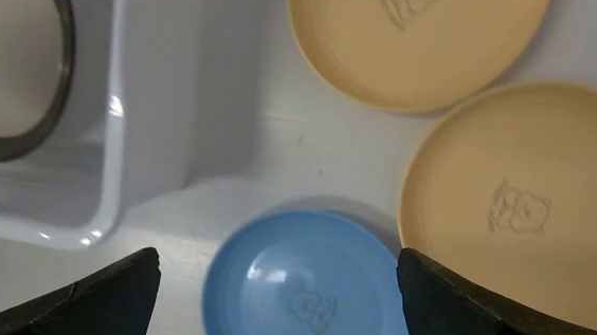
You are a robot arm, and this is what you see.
Name the horizontal side of the gripper, as seen in the picture, where the blue plate at <305, 319> is. Return JSON. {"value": "right"}
Relative to the blue plate at <305, 319>, tell me if the yellow plate at <405, 31> is right or left in the image. Return JSON. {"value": "right"}
The yellow plate at <405, 31> doesn't move. Which direction in the frame, up or down, does the blue plate at <305, 319> have to travel to reach it? Return JSON. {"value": "up"}
Moving forward 20 cm, would the gripper's fingertips go farther than the blue plate at <305, 319>? Return JSON. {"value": true}
